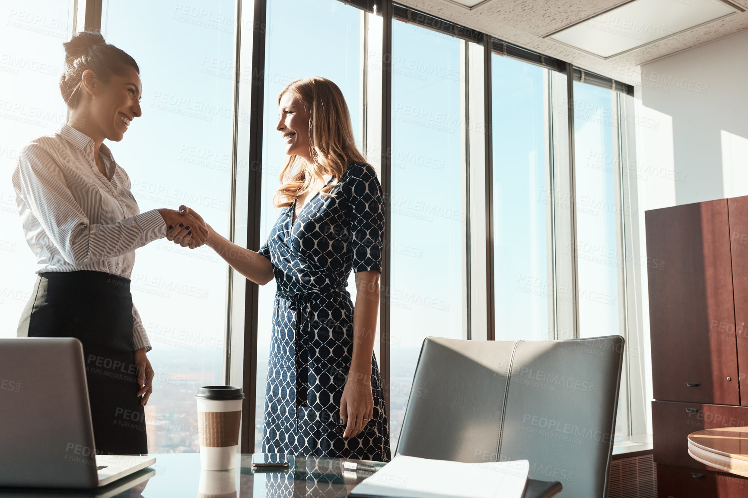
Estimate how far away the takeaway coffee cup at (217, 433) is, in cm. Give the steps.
Endpoints: (220, 385), (220, 470)
Actual size ≈ 13.4 cm
Apparent size = 470 - 385 = 85 px
Focal length ≈ 580 px
Depth = focal length × actual size / apparent size = 580 × 13.4 / 85 = 91.4 cm
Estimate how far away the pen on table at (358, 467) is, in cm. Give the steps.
Endpoints: (341, 464), (378, 469)
Actual size ≈ 6.4 cm
Apparent size = √((378 - 341)² + (469 - 464)²) = 37 px
Depth = focal length × actual size / apparent size = 580 × 6.4 / 37 = 100.3 cm
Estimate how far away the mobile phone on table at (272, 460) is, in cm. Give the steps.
Endpoints: (251, 460), (288, 460)
Actual size ≈ 6.7 cm
Apparent size = 288 - 251 = 37 px
Depth = focal length × actual size / apparent size = 580 × 6.7 / 37 = 105.0 cm
